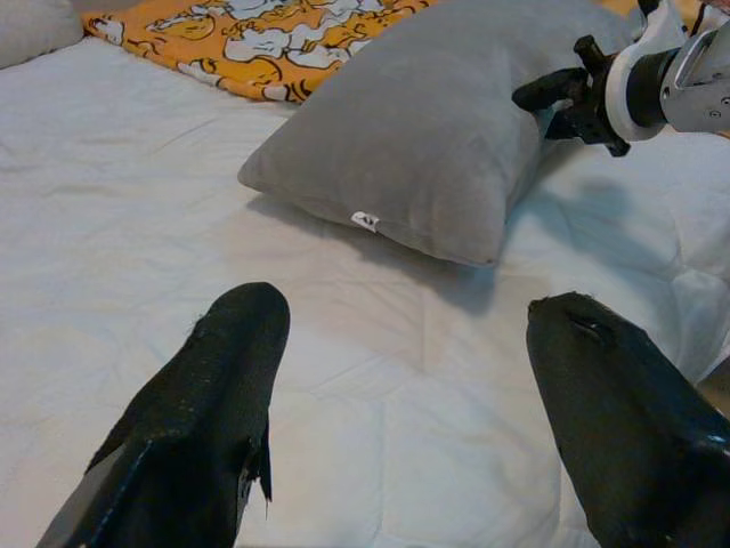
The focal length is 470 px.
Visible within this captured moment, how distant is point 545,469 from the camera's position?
277 mm

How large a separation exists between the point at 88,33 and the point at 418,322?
96.4 cm

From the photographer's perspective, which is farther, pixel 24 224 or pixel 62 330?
pixel 24 224

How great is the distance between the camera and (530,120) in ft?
1.150

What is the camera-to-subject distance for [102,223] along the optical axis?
0.472 m

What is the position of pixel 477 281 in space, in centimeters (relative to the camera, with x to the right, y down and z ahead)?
(8.9, 0.5, 37.7)

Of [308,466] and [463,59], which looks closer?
[308,466]

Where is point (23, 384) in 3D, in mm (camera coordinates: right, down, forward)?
(-244, 77, 333)

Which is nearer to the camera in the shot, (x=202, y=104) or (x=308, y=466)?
(x=308, y=466)

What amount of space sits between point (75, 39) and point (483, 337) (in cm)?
98.1

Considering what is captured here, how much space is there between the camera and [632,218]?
427mm

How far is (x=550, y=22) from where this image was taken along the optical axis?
0.420 m

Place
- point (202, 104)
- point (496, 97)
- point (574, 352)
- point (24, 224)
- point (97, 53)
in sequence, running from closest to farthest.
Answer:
point (574, 352) → point (496, 97) → point (24, 224) → point (202, 104) → point (97, 53)

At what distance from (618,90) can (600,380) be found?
302mm

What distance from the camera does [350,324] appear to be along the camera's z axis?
1.158ft

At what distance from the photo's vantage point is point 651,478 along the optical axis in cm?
6.2

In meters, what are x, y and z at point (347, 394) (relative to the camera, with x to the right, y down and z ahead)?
(-0.013, 0.078, 0.310)

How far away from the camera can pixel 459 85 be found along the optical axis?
13.93 inches

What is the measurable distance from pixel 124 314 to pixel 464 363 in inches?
10.59

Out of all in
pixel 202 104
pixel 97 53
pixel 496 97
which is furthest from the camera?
pixel 97 53

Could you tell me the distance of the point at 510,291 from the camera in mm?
368

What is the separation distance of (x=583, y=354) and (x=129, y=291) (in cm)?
39.7

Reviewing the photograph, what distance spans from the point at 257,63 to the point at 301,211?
1.284ft
